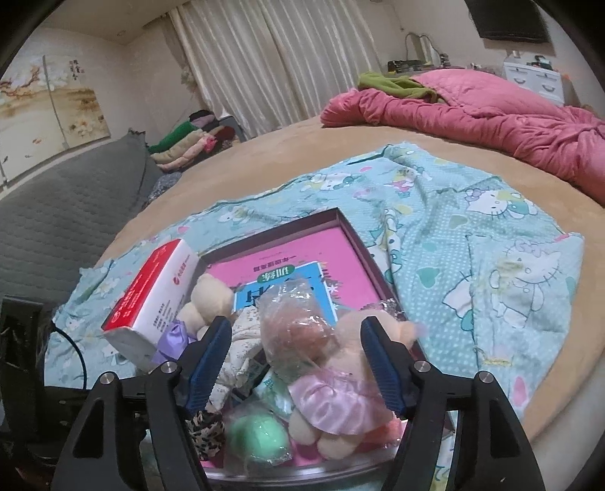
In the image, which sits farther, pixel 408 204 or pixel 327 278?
pixel 408 204

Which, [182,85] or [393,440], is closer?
[393,440]

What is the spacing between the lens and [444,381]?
62 mm

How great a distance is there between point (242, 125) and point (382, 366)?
289.5 centimetres

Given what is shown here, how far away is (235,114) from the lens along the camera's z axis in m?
2.287

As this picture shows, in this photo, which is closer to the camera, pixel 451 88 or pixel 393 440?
pixel 393 440

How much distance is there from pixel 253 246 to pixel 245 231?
0.364ft

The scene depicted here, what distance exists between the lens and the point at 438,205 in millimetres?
281

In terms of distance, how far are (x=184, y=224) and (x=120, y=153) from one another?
127.5 cm

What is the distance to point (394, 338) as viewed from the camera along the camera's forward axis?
12.6 centimetres

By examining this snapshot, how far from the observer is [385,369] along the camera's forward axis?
0.258 ft

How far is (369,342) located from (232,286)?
242mm

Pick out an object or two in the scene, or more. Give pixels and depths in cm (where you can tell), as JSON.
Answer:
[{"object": "bagged pink-dress teddy", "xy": [333, 385], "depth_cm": 11.6}, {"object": "blue Hello Kitty sheet", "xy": [473, 264], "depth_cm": 19.7}, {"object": "pink quilt", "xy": [492, 117]}]

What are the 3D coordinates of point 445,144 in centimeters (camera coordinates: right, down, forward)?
(38.8, -30.2, 47.4)

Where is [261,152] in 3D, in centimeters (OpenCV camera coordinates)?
(-17.5, -50.0, 101.1)

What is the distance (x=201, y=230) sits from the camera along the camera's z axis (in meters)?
0.532

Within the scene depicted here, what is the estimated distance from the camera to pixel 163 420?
4.6 cm

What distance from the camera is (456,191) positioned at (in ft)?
0.942
